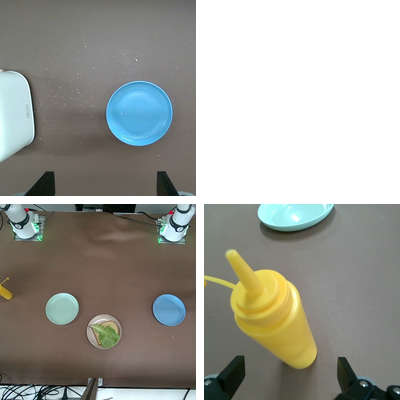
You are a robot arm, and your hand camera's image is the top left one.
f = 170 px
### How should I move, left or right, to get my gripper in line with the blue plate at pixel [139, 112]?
Right.

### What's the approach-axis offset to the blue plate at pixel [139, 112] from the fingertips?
14.7 inches.

